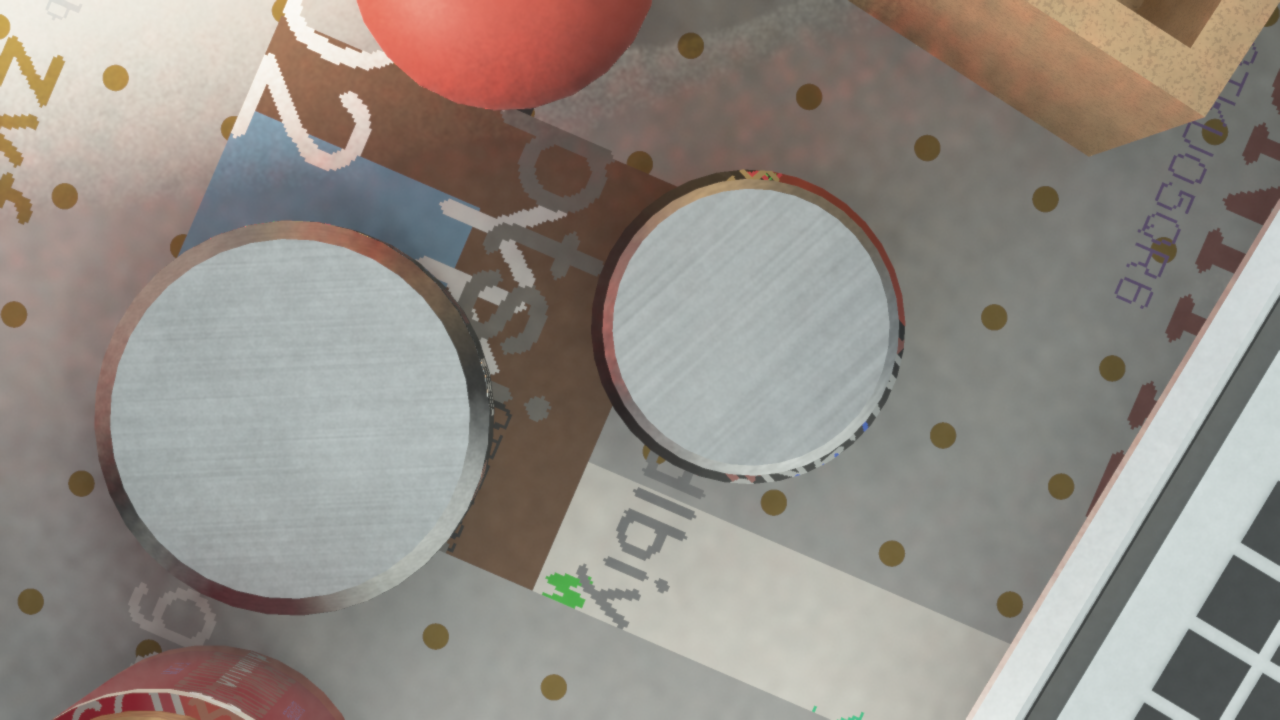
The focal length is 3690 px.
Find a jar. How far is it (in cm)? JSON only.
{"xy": [748, 326], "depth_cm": 72.2}
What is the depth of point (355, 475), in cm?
79.0
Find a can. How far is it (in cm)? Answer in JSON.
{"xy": [293, 417], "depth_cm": 79.0}
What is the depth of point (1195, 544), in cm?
81.3
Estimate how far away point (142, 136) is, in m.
0.82
